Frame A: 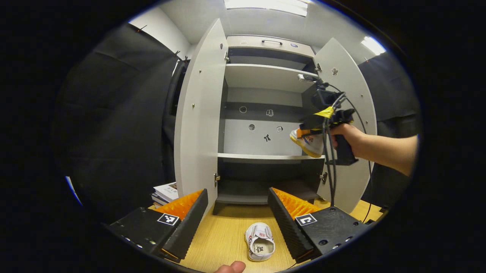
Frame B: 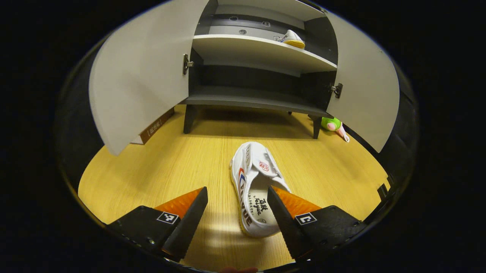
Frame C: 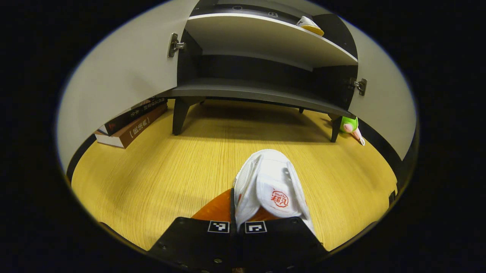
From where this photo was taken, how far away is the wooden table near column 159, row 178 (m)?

0.159

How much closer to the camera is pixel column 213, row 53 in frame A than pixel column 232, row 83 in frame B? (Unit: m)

0.196

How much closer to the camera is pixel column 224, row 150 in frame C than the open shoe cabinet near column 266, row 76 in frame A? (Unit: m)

0.333

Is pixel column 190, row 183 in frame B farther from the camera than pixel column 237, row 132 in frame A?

no

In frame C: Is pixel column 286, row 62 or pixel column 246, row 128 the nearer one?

pixel column 246, row 128

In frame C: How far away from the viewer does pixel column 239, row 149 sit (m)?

0.246

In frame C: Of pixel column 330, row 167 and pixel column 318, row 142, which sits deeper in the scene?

pixel column 318, row 142

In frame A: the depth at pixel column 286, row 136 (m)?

0.689

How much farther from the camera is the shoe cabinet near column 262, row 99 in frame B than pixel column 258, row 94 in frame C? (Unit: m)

0.129

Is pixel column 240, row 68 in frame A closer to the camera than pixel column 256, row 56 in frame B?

no

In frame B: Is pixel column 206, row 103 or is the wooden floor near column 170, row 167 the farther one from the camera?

pixel column 206, row 103

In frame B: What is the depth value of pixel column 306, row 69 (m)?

0.372

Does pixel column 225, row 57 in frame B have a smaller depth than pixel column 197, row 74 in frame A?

no

